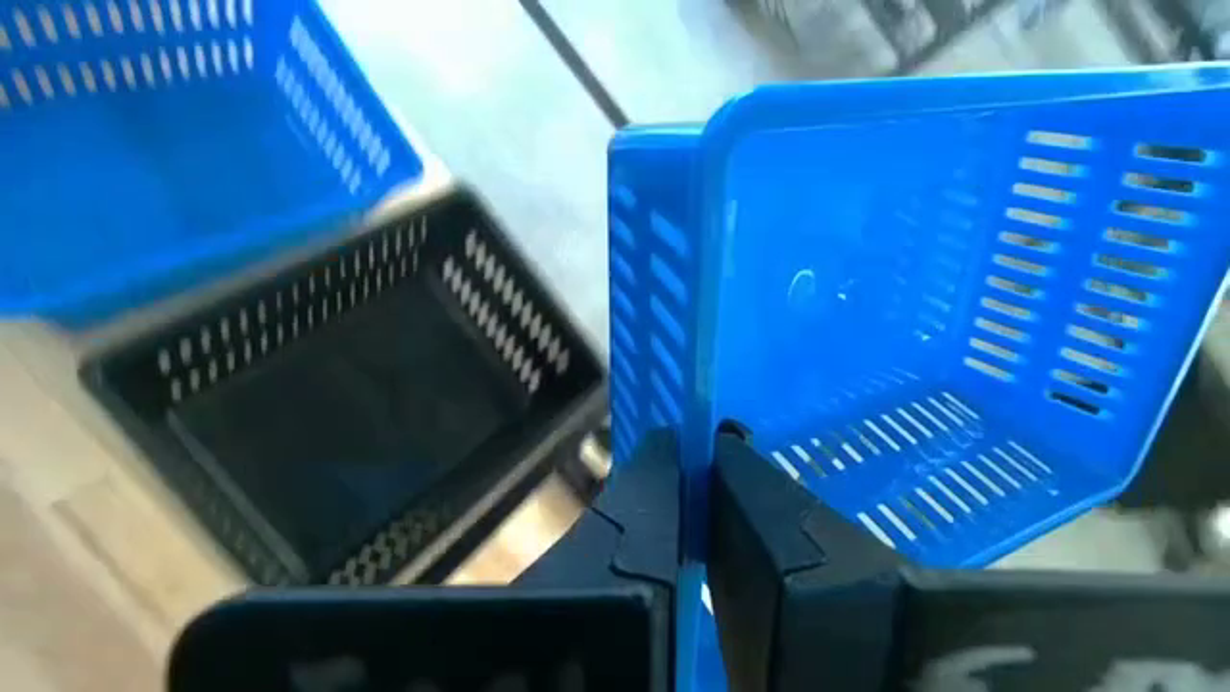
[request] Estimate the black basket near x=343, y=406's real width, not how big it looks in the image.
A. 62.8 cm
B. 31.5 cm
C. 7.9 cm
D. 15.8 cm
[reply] D. 15.8 cm
